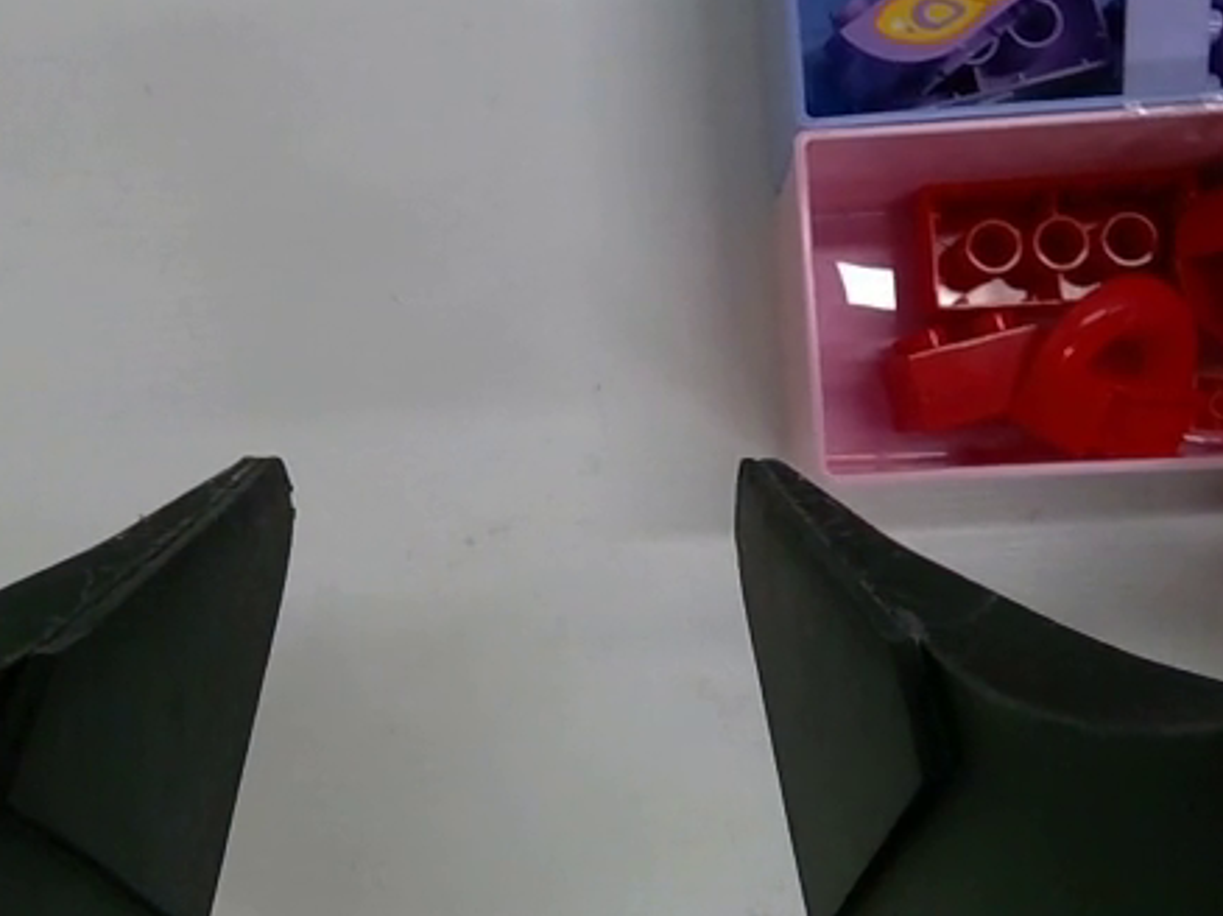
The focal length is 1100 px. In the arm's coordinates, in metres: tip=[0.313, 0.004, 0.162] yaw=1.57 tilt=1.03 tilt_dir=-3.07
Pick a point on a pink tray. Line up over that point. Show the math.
Pink tray: pixel (853, 185)
Where the gripper would land: (598, 497)
Error right in the image ≈ 0.065 m
Error up in the image ≈ 0.073 m
Image right, in the arm's axes = (cos(yaw), sin(yaw)) = (cos(1.57), sin(1.57)) = (0.001, 1.000)
Image up, in the arm's axes = (-sin(yaw), cos(yaw)) = (-1.000, 0.001)
Move = error right * image right + error up * image up = 0.065 * (0.001, 1.000) + 0.073 * (-1.000, 0.001) = (-0.073, 0.065) m
Target = tip + move = (0.313, 0.004) + (-0.073, 0.065) = (0.240, 0.069) m
Distance to move = sqrt((-0.073)^2 + 0.065^2) = 0.098 m
Lined up before the move (within 0.02 m)? 0.098 >= 0.02, so no
